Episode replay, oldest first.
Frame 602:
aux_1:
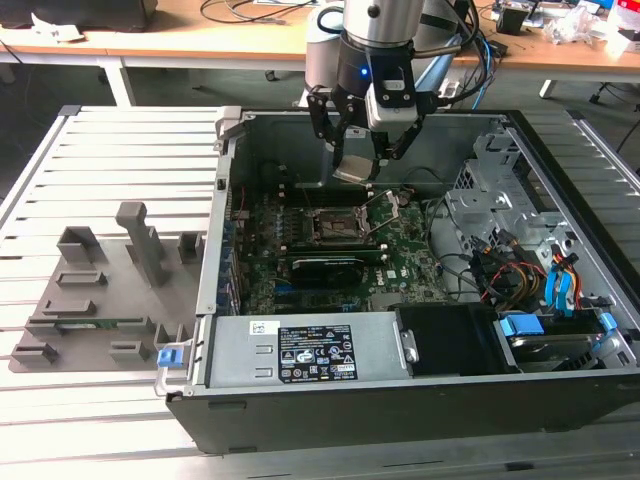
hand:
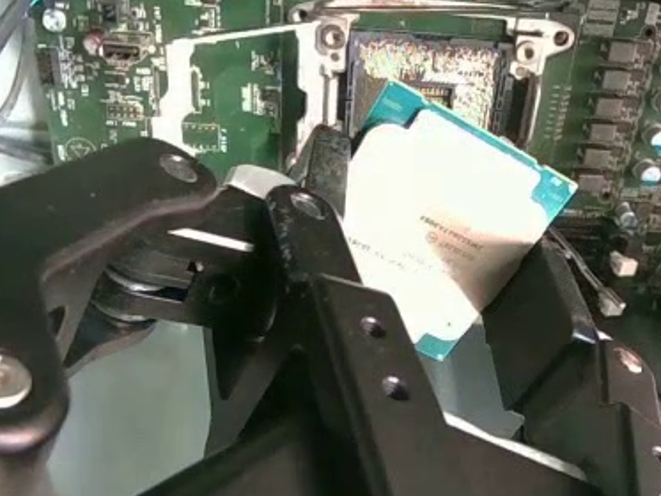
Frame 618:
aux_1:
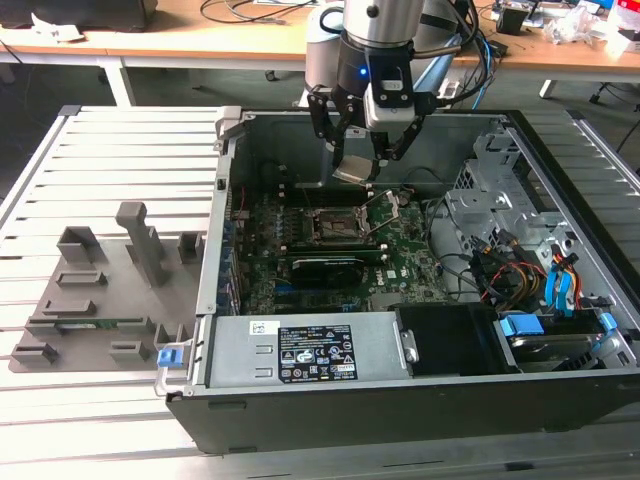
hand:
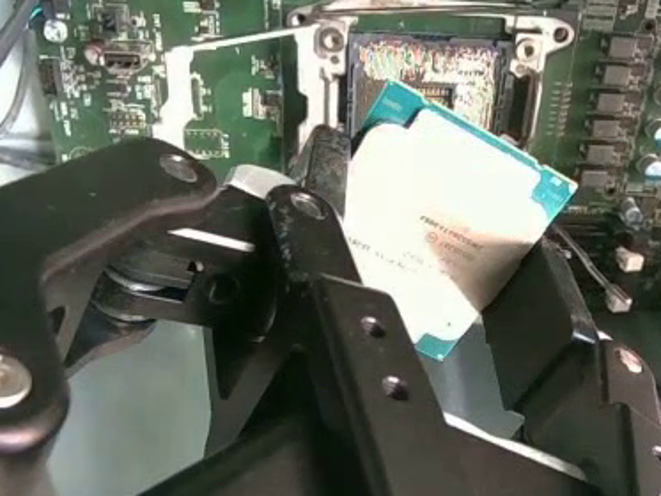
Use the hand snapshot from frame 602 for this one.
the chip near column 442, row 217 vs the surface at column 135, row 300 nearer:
the surface at column 135, row 300
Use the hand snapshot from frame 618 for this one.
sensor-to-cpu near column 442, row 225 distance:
14.0 centimeters
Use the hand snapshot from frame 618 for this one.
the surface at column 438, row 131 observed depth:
13.7 centimeters
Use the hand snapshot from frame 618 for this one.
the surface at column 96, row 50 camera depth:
25.3 centimeters
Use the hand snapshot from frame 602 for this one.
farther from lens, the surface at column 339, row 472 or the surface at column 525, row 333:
the surface at column 525, row 333
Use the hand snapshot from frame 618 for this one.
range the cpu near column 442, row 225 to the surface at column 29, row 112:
21.6 centimeters
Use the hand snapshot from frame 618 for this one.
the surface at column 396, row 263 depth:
14.2 centimeters
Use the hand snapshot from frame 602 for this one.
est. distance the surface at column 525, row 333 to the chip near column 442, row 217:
2.8 centimeters
